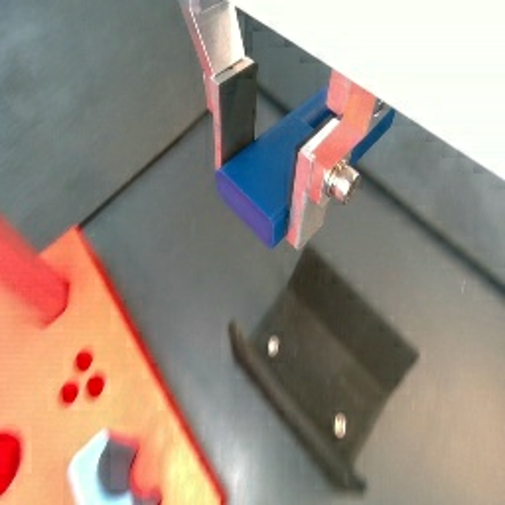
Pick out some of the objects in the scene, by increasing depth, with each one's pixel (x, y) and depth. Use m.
1. orange board: [73, 377], 0.242 m
2. black metal bracket: [322, 356], 0.286 m

